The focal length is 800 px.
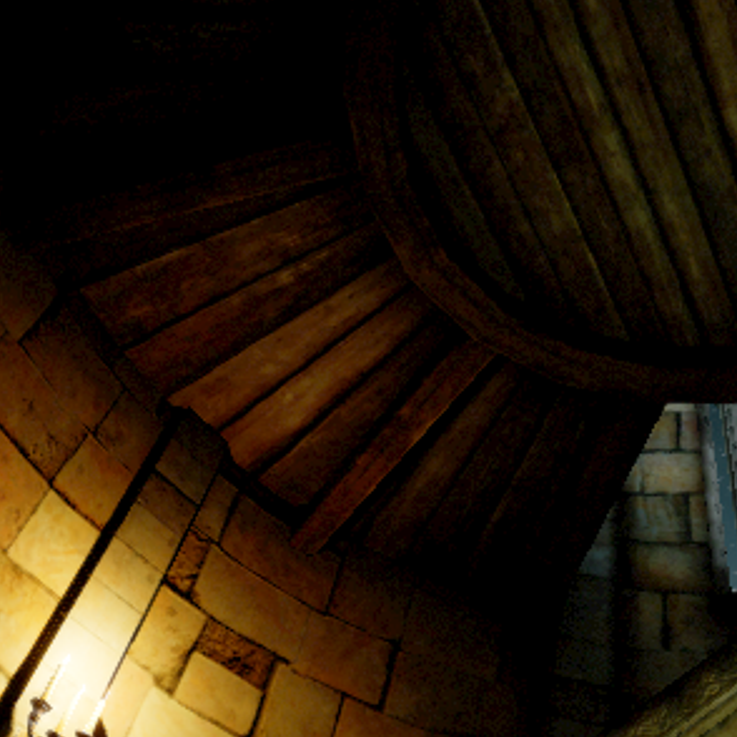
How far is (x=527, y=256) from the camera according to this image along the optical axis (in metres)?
5.00

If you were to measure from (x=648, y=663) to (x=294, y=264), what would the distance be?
4.17 meters

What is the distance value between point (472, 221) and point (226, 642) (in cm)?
330

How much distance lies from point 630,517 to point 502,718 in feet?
8.56

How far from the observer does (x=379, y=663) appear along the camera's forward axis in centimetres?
618

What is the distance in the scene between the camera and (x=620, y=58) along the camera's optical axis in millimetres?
4388

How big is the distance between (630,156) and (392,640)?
3.83 meters

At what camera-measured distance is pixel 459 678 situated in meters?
6.29

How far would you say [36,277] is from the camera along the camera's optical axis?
5621mm

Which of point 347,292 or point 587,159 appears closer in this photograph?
point 587,159

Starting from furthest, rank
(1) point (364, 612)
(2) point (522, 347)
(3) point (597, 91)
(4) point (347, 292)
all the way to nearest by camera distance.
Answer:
1. (1) point (364, 612)
2. (4) point (347, 292)
3. (2) point (522, 347)
4. (3) point (597, 91)

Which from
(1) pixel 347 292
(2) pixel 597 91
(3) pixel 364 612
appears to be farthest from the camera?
(3) pixel 364 612

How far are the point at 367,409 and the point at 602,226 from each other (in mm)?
2106

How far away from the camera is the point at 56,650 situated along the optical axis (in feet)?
14.8

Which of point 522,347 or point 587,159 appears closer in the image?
point 587,159

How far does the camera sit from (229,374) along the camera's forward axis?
6.24 m

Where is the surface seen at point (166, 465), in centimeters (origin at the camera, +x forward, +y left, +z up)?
(600, 156, -74)

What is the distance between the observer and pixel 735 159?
456 centimetres

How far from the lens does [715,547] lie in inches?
293

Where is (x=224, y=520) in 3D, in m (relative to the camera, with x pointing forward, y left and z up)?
(6.31, 1.17, -1.23)

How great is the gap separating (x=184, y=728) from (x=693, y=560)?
15.4 feet

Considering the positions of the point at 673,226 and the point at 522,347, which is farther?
the point at 522,347

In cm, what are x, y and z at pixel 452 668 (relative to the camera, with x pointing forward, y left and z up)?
(635, -66, -240)
